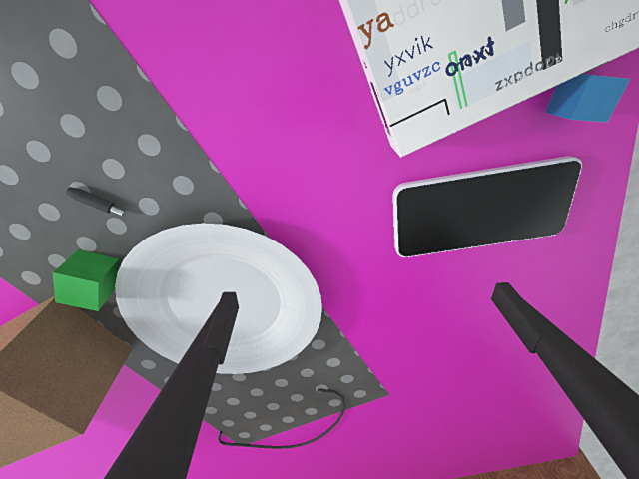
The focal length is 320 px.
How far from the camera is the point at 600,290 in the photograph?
1.141ft

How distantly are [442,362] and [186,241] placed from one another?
34.0 cm

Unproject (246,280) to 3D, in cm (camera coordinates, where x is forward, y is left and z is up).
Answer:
(31.8, 7.4, -4.2)

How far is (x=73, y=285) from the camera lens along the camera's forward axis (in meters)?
0.274

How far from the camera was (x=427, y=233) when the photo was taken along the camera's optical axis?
0.956 feet

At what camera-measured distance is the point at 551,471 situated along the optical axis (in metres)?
0.544

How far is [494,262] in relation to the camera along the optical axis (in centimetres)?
32.2

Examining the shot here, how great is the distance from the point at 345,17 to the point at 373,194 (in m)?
0.131

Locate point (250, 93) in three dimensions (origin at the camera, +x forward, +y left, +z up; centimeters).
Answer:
(23.2, 5.1, 10.8)

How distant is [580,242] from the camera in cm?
31.3

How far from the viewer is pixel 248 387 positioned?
1.363 ft

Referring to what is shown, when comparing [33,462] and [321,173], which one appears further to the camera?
[33,462]

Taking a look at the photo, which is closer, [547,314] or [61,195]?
[61,195]

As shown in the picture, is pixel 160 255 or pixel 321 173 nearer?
pixel 321 173

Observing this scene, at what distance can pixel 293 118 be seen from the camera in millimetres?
243

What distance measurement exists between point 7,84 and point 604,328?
1.845m

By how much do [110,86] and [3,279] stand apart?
0.779 feet

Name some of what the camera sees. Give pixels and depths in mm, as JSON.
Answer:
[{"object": "block", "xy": [587, 98], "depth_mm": 216}, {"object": "box", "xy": [53, 377], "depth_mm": 285}, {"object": "plate", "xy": [194, 282], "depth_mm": 317}, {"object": "phone", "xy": [484, 207], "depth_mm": 279}, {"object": "plug", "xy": [94, 201], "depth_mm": 262}]
